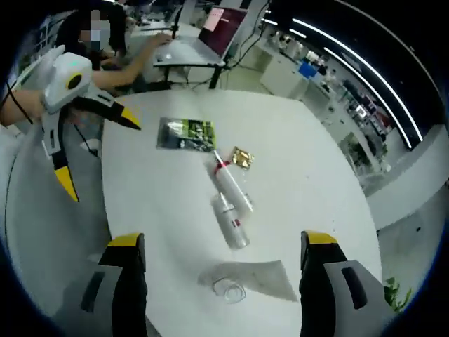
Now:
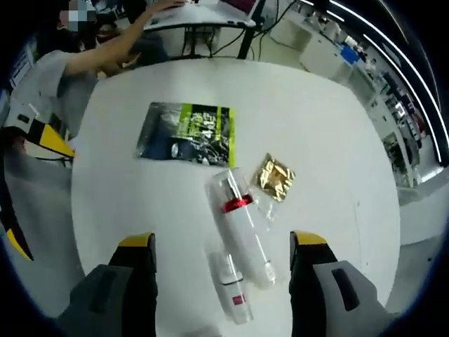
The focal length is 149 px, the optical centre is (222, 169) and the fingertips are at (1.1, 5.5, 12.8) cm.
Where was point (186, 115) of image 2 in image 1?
[185, 126]
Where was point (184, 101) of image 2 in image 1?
[182, 117]
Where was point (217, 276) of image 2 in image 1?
[217, 210]
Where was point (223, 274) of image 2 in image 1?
[221, 206]
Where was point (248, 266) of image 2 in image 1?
[235, 201]
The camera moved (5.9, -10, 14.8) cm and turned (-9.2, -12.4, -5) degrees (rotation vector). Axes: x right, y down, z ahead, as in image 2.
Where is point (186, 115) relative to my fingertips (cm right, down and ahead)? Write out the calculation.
Match in image 1: (185, 126)
Lens distortion: small
Without the rotation = (185, 126) rotated by (9.2, 12.4, 5) degrees = (222, 98)
Shift in x = 222 - 186 = 36 px
Pixels from centre = 222 - 222 = 0 px
Depth = (focal length · move right - pixels from centre · move ahead) / shift = (149 · 5.9 - 0 · 14.8) / 36 = (879.1 - 0) / 36 = 879.1 / 36 = 24.4 cm
Right of the camera ≈ -6.1 cm
Down from the camera ≈ -9.4 cm
From the fingertips = (right, down, depth) - fingertips = (-6.1, -9.4, 24.4) - (1.1, 5.5, 12.8) = (-7.2, -14.9, 11.6) cm
Between the fingers? no
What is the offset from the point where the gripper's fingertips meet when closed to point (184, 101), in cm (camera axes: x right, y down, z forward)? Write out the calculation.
Match in image 1: (182, 117)
Lens distortion: small
Without the rotation = (182, 117) rotated by (9.2, 12.4, 5) degrees = (219, 88)
Shift in x = 219 - 184 = 35 px
Pixels from centre = 219 - 222 = -3 px
Depth = (focal length · move right - pixels from centre · move ahead) / shift = (149 · 5.9 - (-3) · 14.8) / 35 = (879.1 - (-44.4)) / 35 = 923.5 / 35 = 26.4 cm
Right of the camera ≈ -7.3 cm
Down from the camera ≈ -13.3 cm
From the fingertips = (right, down, depth) - fingertips = (-7.3, -13.3, 26.4) - (1.1, 5.5, 12.8) = (-8.4, -18.8, 13.6) cm
Between the fingers? no
